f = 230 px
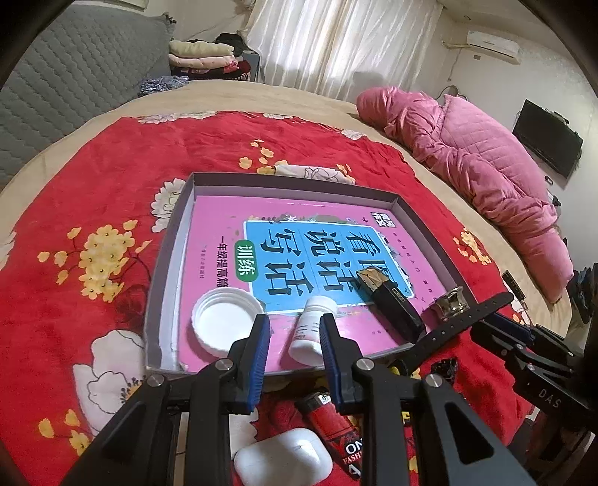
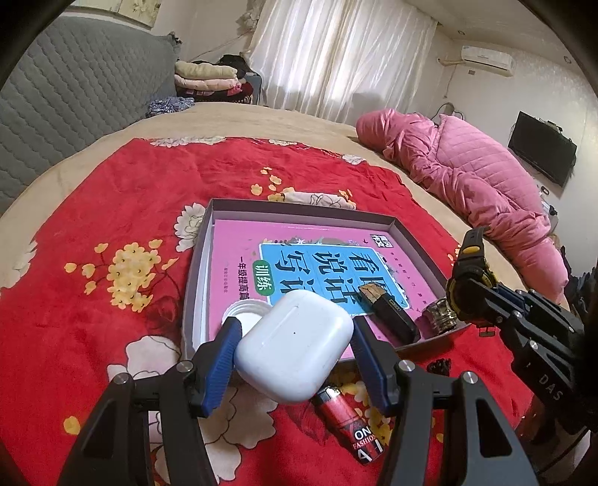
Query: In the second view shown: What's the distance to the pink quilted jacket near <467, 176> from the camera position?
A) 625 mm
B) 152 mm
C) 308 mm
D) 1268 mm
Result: A
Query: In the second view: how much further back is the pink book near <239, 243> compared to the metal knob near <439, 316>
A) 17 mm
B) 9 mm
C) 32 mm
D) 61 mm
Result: D
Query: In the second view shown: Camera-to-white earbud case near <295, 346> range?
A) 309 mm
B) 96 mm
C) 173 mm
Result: B
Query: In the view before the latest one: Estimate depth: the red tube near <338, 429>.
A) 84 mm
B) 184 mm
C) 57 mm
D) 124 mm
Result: D
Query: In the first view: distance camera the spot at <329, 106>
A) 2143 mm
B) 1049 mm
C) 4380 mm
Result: B
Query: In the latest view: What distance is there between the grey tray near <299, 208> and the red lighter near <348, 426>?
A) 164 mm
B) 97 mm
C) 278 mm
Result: C
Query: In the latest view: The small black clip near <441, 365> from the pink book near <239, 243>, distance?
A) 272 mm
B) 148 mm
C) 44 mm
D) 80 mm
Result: A
